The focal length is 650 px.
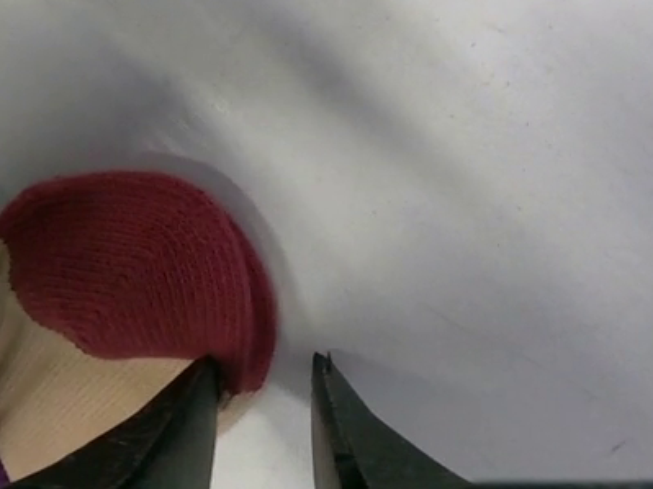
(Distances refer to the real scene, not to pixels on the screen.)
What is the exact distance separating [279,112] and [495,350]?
0.065 meters

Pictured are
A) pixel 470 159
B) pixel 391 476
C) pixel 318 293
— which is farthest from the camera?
pixel 318 293

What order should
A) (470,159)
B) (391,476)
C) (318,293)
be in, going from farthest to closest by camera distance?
(318,293), (470,159), (391,476)

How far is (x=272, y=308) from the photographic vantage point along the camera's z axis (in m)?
0.147

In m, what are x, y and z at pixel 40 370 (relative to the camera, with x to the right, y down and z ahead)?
(-0.081, 0.035, 0.174)

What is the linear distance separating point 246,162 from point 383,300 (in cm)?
4.1

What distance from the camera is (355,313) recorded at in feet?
0.461

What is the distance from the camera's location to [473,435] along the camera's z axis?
0.472ft

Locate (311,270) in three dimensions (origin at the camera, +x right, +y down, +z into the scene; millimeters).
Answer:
(-3, 6, 139)

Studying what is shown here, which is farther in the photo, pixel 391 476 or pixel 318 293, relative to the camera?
pixel 318 293

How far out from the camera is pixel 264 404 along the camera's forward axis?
16.0cm

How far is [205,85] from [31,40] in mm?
42

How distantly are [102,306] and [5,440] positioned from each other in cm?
7.2

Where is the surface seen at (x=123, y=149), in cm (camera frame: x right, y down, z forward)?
(-4.5, -2.1, 14.1)

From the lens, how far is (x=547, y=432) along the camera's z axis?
13.8cm

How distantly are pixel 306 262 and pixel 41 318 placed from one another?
7.6cm

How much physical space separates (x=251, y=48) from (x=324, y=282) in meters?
0.050

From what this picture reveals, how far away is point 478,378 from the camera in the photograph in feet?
0.451

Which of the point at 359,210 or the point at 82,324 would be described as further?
the point at 82,324

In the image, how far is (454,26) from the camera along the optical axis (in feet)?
0.365

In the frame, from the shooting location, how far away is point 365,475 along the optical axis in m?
0.080

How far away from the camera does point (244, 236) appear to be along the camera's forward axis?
0.462ft

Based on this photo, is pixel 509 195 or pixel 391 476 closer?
pixel 391 476
